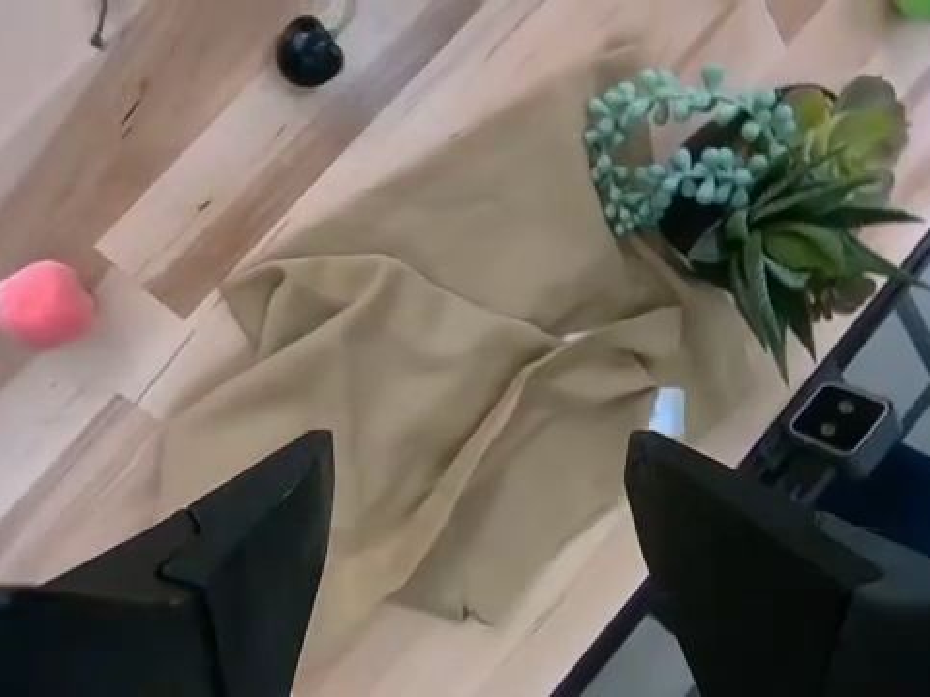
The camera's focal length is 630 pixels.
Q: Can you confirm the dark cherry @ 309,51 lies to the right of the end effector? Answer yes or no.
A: No.
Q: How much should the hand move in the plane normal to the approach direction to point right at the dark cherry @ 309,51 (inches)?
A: Shift 2.4 inches to the left and 3.3 inches up.
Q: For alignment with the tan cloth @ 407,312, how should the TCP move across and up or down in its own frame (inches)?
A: The sideways and vertical offset from the gripper's axis to the tan cloth @ 407,312 is 0.9 inches to the left and 0.9 inches down.
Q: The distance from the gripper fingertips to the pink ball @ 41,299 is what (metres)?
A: 0.192 metres.
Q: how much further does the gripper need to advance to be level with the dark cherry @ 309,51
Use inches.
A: Approximately 6.7 inches.
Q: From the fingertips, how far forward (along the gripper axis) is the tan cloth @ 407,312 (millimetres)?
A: The tan cloth @ 407,312: 176 millimetres.
